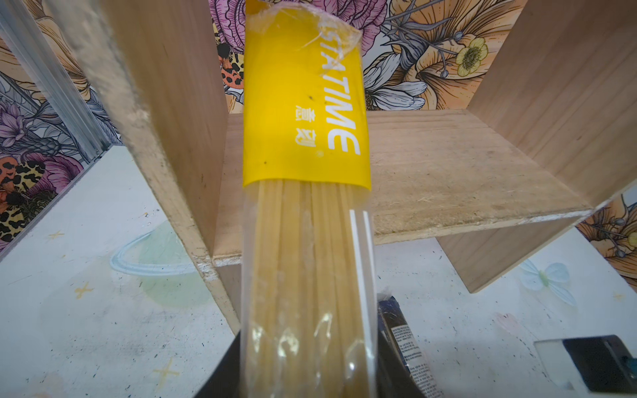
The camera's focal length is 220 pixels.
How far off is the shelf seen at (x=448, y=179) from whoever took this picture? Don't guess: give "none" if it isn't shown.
About 244 mm
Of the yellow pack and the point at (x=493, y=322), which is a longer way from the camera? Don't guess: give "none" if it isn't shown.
The point at (x=493, y=322)
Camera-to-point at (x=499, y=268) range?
About 332 mm
